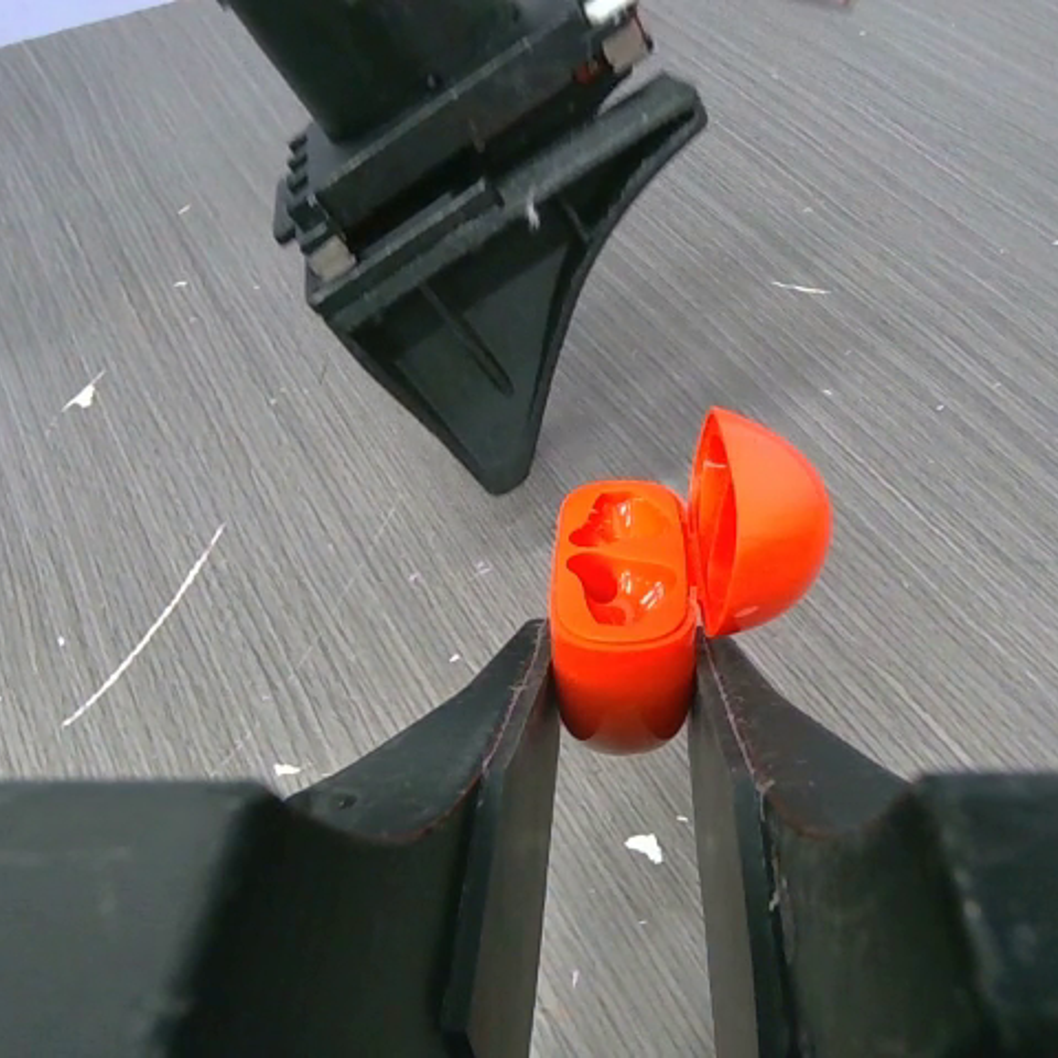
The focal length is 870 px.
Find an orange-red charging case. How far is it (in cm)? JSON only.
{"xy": [651, 563], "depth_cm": 12.6}
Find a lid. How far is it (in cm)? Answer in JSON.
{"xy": [759, 505], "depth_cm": 11.5}
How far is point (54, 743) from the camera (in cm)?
25.2
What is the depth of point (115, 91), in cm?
46.7
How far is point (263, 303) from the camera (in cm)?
36.5
